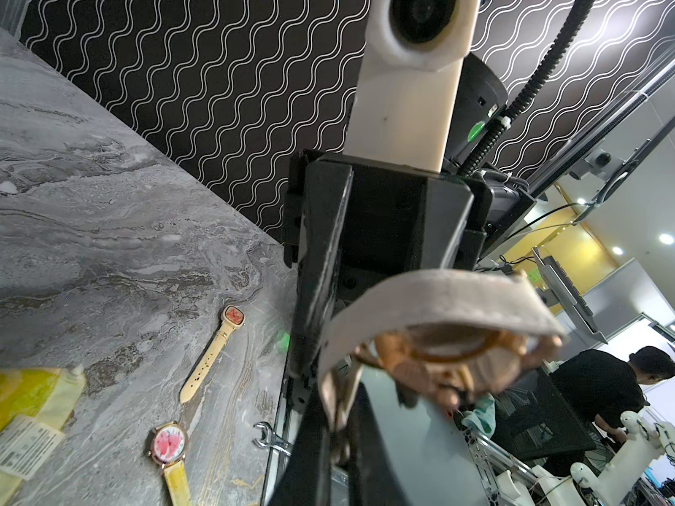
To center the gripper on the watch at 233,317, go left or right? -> Left for the watch at 233,317.
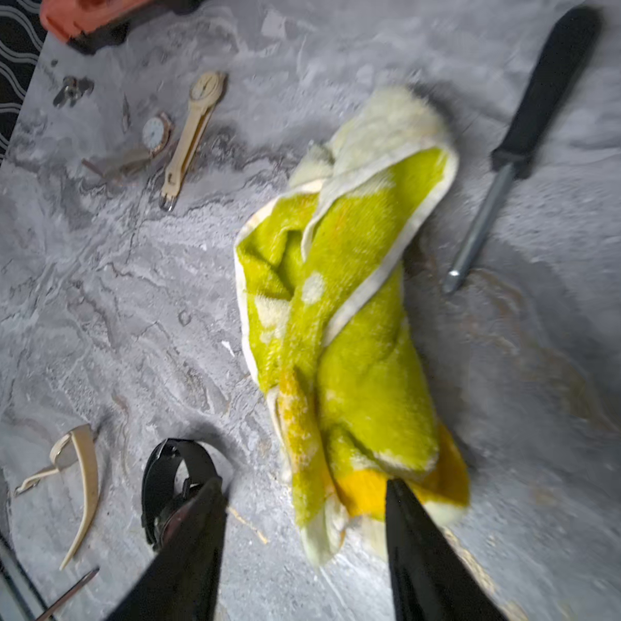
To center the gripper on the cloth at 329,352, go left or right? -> Right for the cloth at 329,352.
